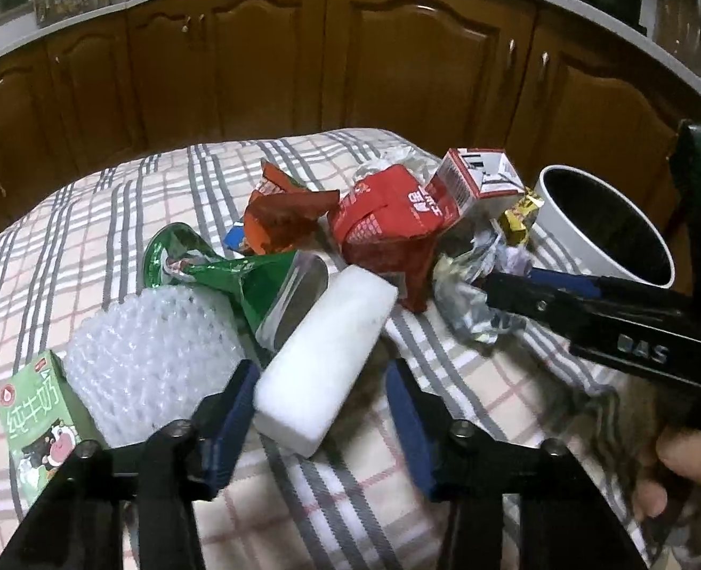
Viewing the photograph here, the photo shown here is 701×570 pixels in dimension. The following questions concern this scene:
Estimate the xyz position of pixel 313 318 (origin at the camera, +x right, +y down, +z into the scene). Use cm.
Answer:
(-1.4, 1.2, 12.1)

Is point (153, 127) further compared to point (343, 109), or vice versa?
point (153, 127)

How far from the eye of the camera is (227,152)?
0.30 m

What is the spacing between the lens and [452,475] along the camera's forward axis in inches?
2.52

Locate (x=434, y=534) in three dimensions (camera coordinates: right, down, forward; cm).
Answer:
(4.0, 10.9, 11.0)

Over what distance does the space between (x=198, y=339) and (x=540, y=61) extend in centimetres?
70.5

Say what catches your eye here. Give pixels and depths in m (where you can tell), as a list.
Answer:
- green foil wrapper (228, 268): 0.116 m
- white foam block (325, 353): 0.113 m
- plaid tablecloth (86, 231): 0.209 m
- green milk carton (42, 428)

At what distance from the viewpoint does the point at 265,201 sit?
189 mm

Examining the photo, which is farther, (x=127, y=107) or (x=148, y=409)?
(x=127, y=107)

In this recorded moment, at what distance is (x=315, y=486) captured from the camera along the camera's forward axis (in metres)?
0.12

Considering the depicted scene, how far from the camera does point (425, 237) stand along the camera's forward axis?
0.533 feet

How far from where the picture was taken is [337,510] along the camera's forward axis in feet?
0.38

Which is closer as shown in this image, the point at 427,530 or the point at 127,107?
the point at 427,530

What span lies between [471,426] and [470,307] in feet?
0.30

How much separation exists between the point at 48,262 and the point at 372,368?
0.26m

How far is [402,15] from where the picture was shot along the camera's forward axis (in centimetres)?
50.2

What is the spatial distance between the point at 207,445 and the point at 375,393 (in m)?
0.10

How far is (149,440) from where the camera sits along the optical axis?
0.209 ft
